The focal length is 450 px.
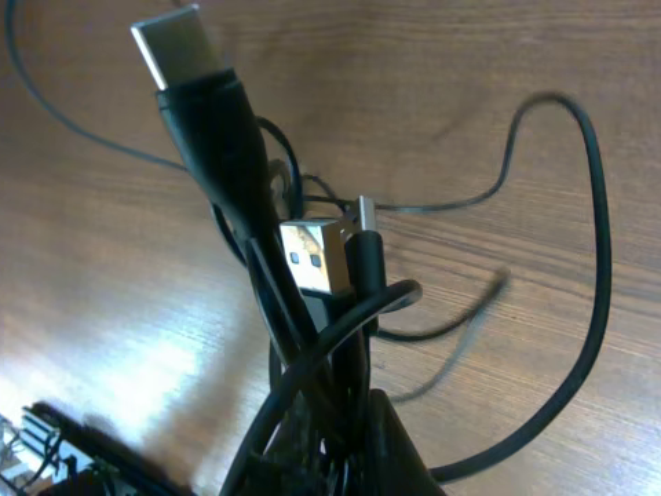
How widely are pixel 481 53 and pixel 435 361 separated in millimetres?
235

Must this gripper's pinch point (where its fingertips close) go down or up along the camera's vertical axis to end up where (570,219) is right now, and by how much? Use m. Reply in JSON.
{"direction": "up", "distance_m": 0.054}

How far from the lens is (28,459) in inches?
24.80

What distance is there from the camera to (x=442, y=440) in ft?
1.15

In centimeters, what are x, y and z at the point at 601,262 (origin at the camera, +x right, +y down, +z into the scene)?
(17.9, 1.0, 28.6)

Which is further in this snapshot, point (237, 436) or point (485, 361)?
point (237, 436)

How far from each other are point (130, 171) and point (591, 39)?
0.47m

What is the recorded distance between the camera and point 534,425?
31.2 cm

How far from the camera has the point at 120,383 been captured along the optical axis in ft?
1.84

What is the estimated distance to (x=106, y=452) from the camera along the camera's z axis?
1.888 ft

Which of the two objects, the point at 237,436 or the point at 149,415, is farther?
the point at 149,415

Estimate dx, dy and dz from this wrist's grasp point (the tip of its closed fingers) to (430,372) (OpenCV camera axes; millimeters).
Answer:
(75, 64, 257)

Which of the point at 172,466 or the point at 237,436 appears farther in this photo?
the point at 172,466

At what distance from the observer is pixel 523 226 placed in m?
0.31

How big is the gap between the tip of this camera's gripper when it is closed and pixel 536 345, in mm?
259

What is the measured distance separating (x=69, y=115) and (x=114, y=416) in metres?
0.39

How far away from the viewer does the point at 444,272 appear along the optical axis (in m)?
0.34

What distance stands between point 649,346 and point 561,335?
0.170 feet

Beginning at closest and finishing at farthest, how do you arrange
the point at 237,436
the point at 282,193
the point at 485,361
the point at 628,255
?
the point at 628,255 < the point at 485,361 < the point at 282,193 < the point at 237,436

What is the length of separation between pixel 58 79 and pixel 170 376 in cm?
41.2

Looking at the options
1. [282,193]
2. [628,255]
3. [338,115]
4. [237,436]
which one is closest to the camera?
[628,255]

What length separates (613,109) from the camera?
27.8 cm

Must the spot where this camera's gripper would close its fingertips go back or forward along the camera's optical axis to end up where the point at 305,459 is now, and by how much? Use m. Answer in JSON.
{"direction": "back", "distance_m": 0.029}

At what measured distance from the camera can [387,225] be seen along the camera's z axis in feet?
1.20

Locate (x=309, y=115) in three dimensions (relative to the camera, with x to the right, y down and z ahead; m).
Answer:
(-0.018, -0.118, 0.398)

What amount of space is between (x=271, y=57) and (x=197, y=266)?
0.22 m

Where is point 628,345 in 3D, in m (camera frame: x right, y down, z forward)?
(0.195, 0.063, 0.280)
